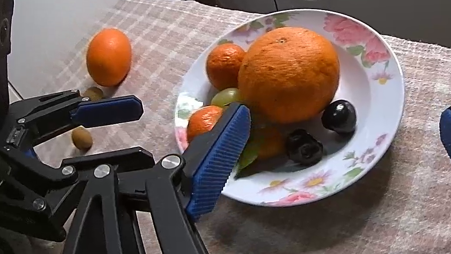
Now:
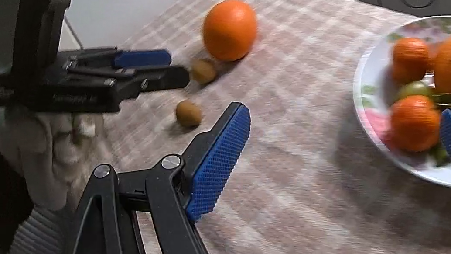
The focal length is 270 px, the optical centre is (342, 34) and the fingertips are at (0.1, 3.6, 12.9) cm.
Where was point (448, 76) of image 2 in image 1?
[244, 82]
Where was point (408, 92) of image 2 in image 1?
[215, 101]
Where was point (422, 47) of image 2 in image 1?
[229, 53]
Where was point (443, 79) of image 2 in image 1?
[240, 86]
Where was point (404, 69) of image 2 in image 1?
[213, 78]
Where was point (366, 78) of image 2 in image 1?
[188, 90]
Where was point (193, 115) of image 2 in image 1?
[84, 139]
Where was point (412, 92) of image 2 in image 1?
[216, 102]
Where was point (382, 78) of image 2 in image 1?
[207, 87]
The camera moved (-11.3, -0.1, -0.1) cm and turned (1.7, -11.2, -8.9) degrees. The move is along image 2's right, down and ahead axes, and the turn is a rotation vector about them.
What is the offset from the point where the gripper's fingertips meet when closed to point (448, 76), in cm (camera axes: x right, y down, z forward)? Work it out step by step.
Same point in image 1: (244, 82)
Lens distortion: too large to triangulate
Depth ≈ 18.0 cm
Right of the camera ≈ 7.5 cm
Down from the camera ≈ 3.0 cm
Offset = (right, down, depth) - fingertips = (7.5, 3.0, 18.0) - (0.1, 3.6, 12.9) = (7.4, -0.6, 5.1) cm
Is that point where the fingertips would close? no
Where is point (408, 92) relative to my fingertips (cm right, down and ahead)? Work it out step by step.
Same point in image 1: (215, 101)
Lens distortion: too large to triangulate
Depth ≈ 19.5 cm
Right of the camera ≈ 5.0 cm
Down from the camera ≈ 4.3 cm
Offset = (right, down, depth) - fingertips = (5.0, 4.3, 19.5) - (0.1, 3.6, 12.9) = (4.9, 0.7, 6.6) cm
Is that point where the fingertips would close? no
